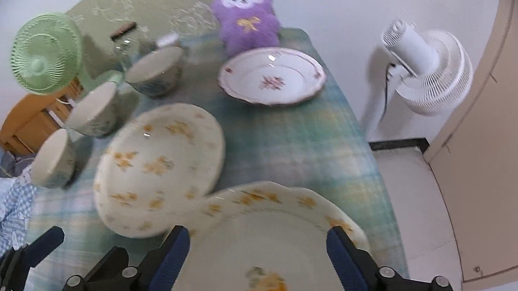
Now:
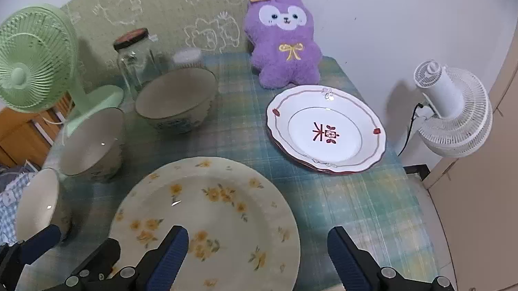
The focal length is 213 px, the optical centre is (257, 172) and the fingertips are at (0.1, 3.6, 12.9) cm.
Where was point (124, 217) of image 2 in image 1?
[111, 151]
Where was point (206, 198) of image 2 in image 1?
[167, 133]
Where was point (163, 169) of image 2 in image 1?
[141, 116]
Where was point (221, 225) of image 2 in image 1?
[176, 150]
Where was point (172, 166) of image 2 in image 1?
[146, 113]
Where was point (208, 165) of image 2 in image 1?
[171, 108]
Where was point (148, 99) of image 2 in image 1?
[134, 72]
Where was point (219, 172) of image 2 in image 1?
[177, 112]
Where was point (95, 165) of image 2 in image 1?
[94, 119]
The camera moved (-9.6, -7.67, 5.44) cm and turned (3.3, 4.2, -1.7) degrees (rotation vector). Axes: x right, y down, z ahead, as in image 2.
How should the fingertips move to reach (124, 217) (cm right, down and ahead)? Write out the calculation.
In image 1: (111, 151)
Lens distortion: too large to triangulate
Depth ≈ 20.3 cm
Right of the camera ≈ -15.1 cm
Down from the camera ≈ 5.0 cm
Offset = (right, down, depth) - fingertips = (-15.1, 5.0, 20.3) - (0.1, 3.6, 12.9) = (-15.2, 1.4, 7.4) cm
Is that point where the fingertips would close? no
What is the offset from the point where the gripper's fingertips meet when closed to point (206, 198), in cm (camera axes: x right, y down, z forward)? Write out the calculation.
In image 1: (167, 133)
Lens distortion: too large to triangulate
Depth ≈ 23.6 cm
Right of the camera ≈ -5.9 cm
Down from the camera ≈ 2.9 cm
Offset = (right, down, depth) - fingertips = (-5.9, 2.9, 23.6) - (0.1, 3.6, 12.9) = (-6.0, -0.7, 10.7) cm
Is that point where the fingertips would close? no
